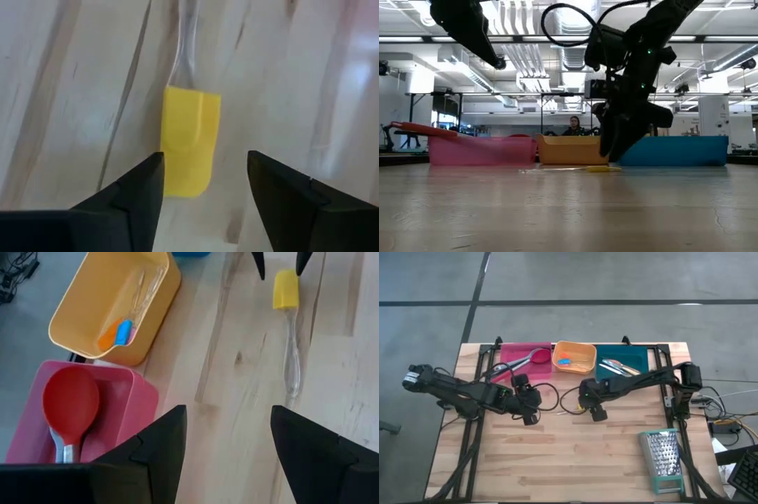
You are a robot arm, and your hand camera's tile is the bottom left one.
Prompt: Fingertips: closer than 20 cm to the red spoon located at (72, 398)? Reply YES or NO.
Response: NO

